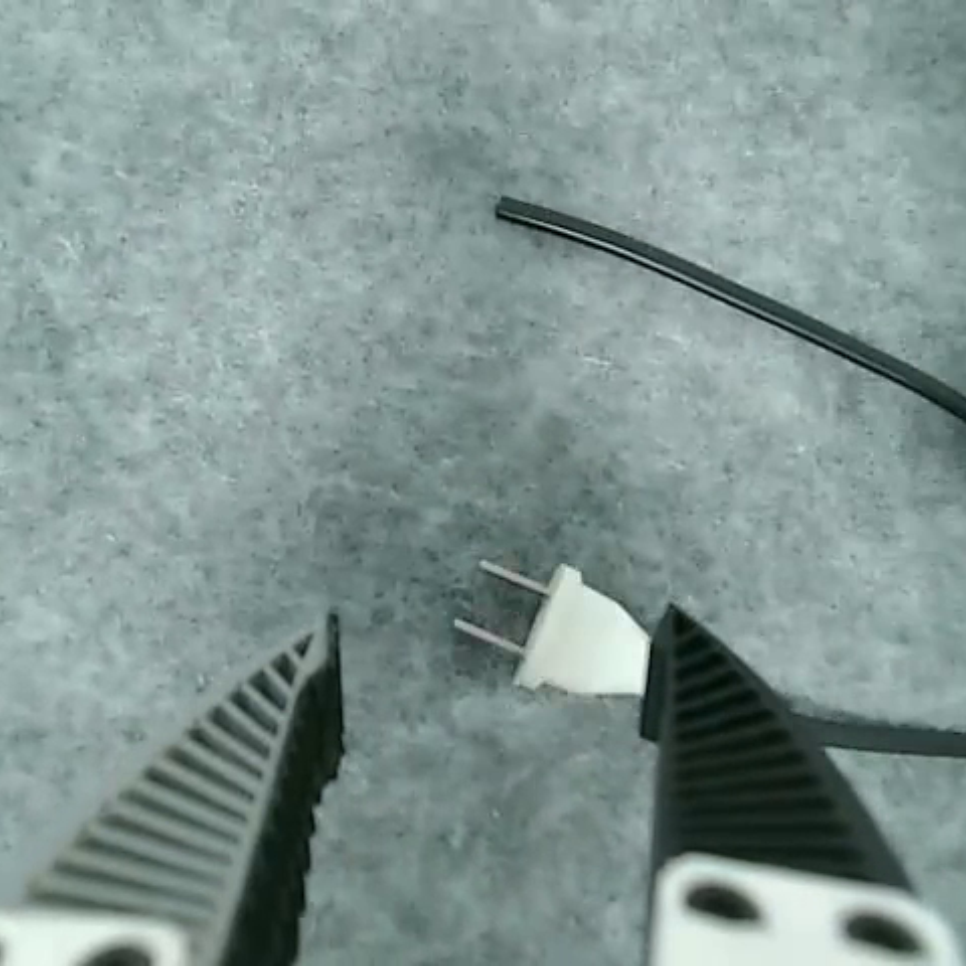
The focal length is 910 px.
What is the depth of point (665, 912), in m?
0.071
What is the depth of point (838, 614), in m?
0.193
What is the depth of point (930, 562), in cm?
19.9
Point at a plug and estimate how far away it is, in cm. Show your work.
Pixel: (584, 649)
Endpoints: (547, 682), (558, 568)
Size in the image = √((558 - 547)² + (682 - 568)²) = 115 px
Physical size ≈ 2.2 cm
Depth = focal length × physical size / size in the image = 910 × 2.2 / 115 = 17.4 cm
